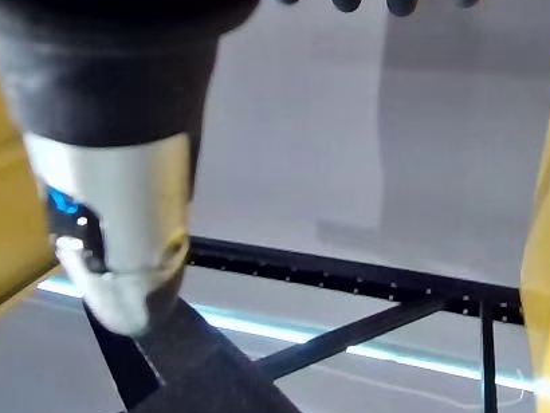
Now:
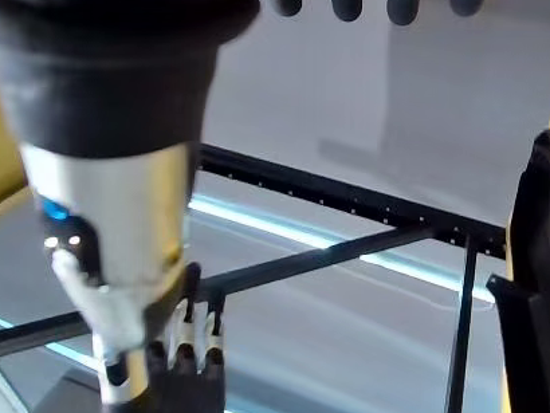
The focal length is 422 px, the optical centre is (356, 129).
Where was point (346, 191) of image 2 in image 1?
[348, 269]
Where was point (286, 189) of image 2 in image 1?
[283, 275]
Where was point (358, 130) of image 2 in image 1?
[354, 205]
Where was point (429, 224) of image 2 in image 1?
[438, 295]
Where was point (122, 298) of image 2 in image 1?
on the gripper
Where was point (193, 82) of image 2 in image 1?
on the gripper
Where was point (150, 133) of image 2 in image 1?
on the gripper
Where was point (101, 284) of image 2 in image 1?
on the gripper
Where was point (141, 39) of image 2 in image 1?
on the gripper
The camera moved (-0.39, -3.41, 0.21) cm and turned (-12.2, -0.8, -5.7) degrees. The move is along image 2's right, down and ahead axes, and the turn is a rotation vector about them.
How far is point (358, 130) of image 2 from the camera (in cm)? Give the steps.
Match in image 1: (354, 205)
Lens distortion: small
Without the rotation = (354, 205) rotated by (12.2, 0.8, 5.7) degrees = (357, 114)
Disparity in y = 114 - 130 = -16 px
Pixels from centre = 114 - 129 = -15 px
Depth = (focal length * move down - pixels from centre * move ahead) / disparity = (422 * (-3.41) - (-15) * 0.21) / (-16) = (-1439.02 - (-3.15)) / (-16) = -1435.87 / (-16) = 89.7 cm
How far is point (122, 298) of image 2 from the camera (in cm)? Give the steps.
Match in image 1: it moves with the camera, so can't triangulate
Depth: about 6.8 cm
